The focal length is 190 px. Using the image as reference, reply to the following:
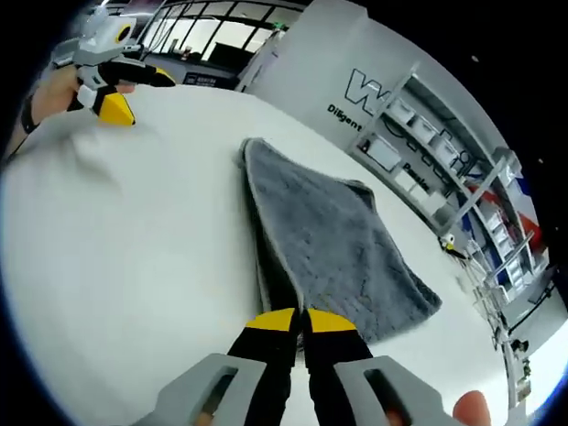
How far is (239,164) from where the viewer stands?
305 mm

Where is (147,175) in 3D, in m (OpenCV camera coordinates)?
(-0.162, -0.046, 0.186)

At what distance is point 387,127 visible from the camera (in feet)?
6.87

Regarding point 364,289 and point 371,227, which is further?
point 371,227

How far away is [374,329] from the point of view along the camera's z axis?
0.18 m

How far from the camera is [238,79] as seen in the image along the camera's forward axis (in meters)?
2.06

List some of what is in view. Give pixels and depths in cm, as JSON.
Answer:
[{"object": "towel", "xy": [326, 232], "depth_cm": 25.6}]

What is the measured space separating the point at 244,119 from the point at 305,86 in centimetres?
222.3

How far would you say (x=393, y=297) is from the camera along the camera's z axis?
22.9cm

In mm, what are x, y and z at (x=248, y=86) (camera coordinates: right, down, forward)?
(-515, -1761, 2259)

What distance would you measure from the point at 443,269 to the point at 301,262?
27.04 inches

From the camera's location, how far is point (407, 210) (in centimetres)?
81.5

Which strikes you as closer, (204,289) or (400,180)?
(204,289)

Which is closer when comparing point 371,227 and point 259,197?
point 259,197

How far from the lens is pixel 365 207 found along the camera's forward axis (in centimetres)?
36.5

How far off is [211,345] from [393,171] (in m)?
2.37

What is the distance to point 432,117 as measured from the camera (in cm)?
176.6

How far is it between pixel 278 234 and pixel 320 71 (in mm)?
2658
